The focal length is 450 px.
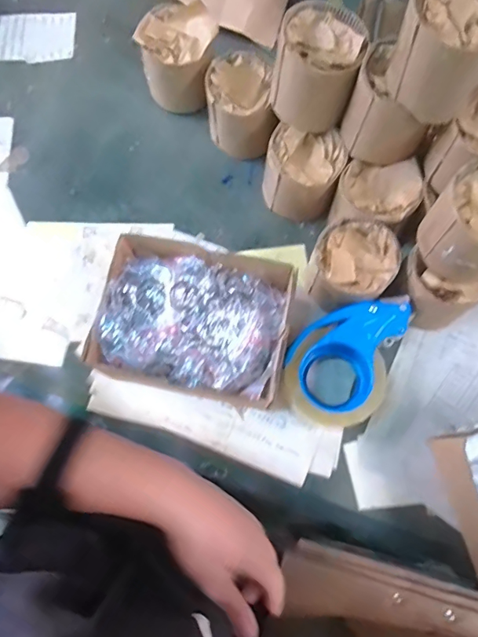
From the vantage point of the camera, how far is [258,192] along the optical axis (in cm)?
60.2

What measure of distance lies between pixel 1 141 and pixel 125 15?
26.0 cm

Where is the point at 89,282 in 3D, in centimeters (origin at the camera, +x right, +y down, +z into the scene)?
(-18.8, -4.4, 57.1)

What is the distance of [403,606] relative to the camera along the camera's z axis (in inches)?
22.95

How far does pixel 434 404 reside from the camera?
0.52 meters

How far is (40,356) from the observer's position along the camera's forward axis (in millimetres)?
540

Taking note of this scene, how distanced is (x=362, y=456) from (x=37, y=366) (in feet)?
1.30

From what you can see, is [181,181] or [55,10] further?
[55,10]

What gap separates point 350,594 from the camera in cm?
58.7

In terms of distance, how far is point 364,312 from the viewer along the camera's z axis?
493 millimetres

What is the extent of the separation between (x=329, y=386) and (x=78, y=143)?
0.46 metres

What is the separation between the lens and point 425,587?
60.5cm

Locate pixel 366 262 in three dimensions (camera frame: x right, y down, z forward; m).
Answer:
(0.139, -0.060, 0.497)

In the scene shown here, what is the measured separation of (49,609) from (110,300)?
0.33 m

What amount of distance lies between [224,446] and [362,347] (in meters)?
0.19

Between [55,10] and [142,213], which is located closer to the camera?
[142,213]

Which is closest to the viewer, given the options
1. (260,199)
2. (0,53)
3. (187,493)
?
(187,493)

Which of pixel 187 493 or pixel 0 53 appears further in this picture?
pixel 0 53

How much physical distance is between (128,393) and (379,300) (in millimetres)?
305

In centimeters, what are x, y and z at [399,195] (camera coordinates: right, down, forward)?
(18.0, -13.6, 51.6)

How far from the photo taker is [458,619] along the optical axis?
1.880 ft

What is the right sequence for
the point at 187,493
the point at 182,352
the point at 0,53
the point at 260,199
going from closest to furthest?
the point at 187,493
the point at 182,352
the point at 260,199
the point at 0,53

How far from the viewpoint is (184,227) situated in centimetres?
58.9
